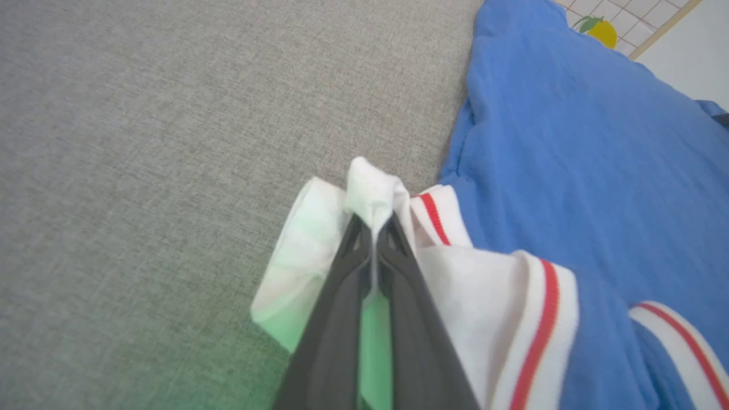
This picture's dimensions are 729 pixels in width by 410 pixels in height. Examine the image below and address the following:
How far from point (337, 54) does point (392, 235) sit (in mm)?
112

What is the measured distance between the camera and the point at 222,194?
0.10 metres

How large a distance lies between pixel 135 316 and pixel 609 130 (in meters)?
0.25

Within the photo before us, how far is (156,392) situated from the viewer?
0.08 metres

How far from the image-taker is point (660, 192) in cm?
15.1

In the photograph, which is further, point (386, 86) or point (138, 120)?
point (386, 86)

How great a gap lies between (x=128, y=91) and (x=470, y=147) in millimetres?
155

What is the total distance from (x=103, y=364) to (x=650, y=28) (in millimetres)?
990

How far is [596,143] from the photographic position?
0.16 metres

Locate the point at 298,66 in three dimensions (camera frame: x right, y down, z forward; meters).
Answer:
(-0.033, -0.065, 0.141)

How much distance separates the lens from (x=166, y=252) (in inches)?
3.64

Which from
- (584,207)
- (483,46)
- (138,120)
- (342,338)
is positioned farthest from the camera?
(483,46)

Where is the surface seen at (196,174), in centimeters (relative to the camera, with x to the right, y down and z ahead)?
(-6.4, -0.7, 10.6)

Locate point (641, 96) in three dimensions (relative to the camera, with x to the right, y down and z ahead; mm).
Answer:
(198, -69, 188)

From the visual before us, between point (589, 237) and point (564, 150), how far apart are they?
1.96 inches

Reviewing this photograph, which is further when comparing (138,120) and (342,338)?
(138,120)

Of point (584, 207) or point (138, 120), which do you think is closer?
point (138, 120)

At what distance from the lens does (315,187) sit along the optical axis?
0.11 metres

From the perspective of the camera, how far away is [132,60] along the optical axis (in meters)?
0.12

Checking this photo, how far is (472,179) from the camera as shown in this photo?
0.407 feet

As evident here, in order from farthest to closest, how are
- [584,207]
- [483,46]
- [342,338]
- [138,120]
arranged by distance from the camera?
[483,46] > [584,207] > [138,120] > [342,338]

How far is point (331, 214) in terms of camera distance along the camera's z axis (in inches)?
3.97

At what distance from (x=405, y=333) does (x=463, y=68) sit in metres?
0.16
